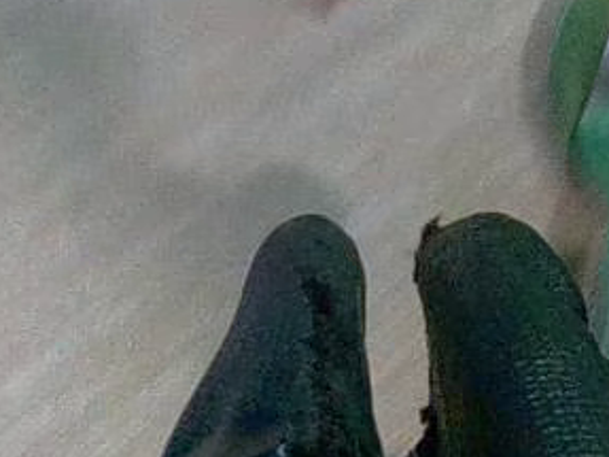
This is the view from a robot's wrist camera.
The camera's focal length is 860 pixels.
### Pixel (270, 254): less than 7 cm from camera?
No

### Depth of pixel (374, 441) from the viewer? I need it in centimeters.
Approximately 7.3 cm.

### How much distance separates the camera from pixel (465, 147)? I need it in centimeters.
16.7 cm, roughly.

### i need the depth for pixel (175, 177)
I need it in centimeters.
The camera is 16.9 cm from pixel (175, 177).

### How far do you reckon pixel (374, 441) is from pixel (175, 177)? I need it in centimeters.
I'd say 10.4 cm.

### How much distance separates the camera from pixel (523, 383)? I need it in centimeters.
It's roughly 6.9 cm from the lens.

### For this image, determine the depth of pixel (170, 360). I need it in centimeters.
15.0 cm from the camera.

